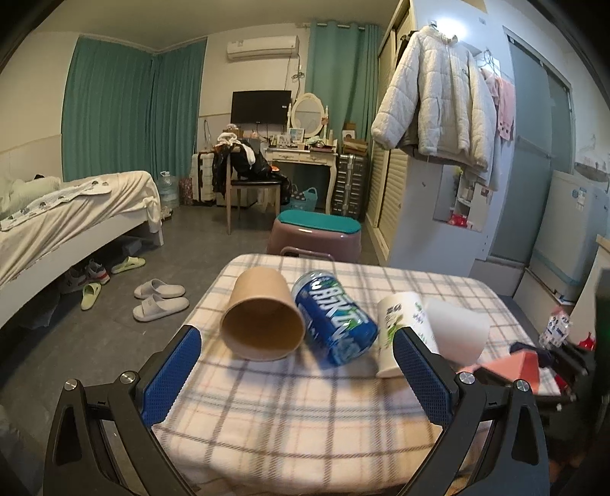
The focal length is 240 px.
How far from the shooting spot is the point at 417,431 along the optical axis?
0.533ft

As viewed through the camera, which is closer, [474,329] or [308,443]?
[308,443]

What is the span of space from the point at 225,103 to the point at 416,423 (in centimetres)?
325.3

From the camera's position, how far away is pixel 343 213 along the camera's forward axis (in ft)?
7.750

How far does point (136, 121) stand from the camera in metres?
2.347

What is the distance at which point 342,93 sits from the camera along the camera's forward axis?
6.917 feet

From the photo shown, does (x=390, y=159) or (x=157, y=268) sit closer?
(x=157, y=268)

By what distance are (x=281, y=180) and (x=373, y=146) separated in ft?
3.952

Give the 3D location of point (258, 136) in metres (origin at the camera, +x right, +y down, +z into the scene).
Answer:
(-0.449, -1.477, 2.489)

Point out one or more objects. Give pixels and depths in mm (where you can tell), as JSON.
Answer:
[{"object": "blue can", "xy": [334, 317], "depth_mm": 232}, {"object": "bed", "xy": [69, 214]}, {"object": "plain white cup", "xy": [456, 330], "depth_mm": 219}, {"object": "teal seat", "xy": [317, 233], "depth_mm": 775}, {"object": "hanging white jacket", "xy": [435, 99], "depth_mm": 706}, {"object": "brown paper cup", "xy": [263, 315], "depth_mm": 294}]

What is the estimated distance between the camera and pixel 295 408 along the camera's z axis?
194 millimetres

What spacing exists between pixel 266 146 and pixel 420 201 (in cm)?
191.7

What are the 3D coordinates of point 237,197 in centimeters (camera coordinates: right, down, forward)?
(-57.0, -62.2, 218.7)

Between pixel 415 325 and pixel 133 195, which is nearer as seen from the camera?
pixel 415 325

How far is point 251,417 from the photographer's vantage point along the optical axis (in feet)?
0.593

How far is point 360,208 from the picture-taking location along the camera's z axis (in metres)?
2.329

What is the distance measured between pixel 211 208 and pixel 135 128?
1.853 meters

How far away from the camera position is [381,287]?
398 millimetres
